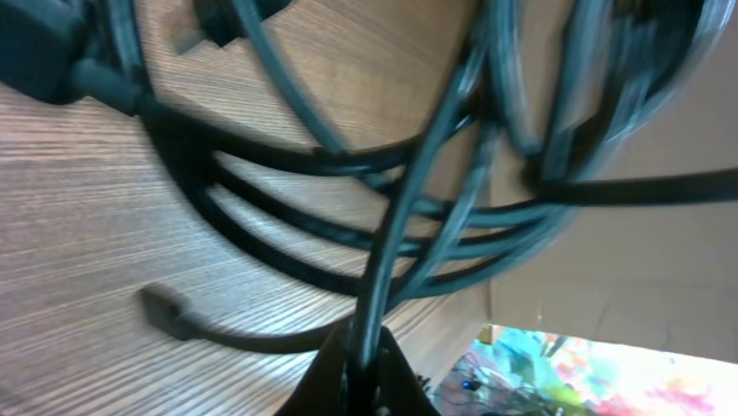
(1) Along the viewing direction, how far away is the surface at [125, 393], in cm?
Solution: ~24.4 cm
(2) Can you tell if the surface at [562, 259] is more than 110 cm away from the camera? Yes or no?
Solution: no
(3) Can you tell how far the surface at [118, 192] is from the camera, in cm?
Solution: ~23.7 cm
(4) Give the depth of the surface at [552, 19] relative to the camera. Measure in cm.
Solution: ~78.3 cm
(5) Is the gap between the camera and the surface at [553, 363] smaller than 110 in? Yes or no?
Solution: yes
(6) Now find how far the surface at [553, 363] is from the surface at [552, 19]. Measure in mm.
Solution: ~2038 mm
